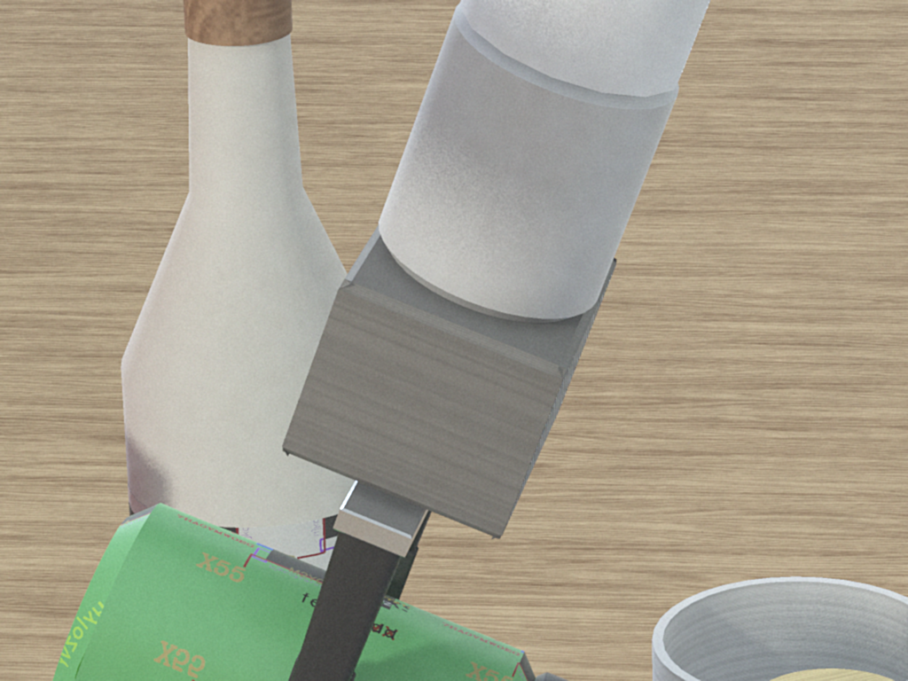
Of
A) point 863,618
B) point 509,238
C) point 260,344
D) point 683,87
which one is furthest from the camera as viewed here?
point 683,87

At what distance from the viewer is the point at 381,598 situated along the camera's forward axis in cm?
92.4

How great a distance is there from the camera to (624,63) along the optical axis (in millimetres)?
887

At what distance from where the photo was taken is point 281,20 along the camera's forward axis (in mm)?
1108

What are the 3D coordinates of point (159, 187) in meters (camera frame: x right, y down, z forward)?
(-0.339, -0.176, 4.634)

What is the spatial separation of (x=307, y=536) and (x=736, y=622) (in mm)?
147

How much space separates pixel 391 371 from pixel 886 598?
324mm

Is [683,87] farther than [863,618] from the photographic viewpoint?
Yes

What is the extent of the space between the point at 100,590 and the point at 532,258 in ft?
0.466

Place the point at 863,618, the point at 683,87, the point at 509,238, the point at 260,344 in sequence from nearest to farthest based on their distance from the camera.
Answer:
the point at 509,238
the point at 260,344
the point at 863,618
the point at 683,87

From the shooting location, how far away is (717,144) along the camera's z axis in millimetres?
4727

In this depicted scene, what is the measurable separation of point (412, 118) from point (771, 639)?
12.000 ft

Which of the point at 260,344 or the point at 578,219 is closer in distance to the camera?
the point at 578,219

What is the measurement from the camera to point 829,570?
11.843 feet

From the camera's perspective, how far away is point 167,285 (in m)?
1.131

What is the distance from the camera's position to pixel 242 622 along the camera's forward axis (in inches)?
37.94

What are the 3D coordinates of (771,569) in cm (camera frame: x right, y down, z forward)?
(28.5, 20.6, 361.5)

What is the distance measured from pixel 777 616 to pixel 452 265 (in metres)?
0.330

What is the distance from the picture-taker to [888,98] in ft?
15.988

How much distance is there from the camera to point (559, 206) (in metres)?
0.901

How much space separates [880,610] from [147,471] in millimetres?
225

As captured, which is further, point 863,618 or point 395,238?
point 863,618

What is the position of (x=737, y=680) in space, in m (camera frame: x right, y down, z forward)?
(0.085, 0.102, 1.213)
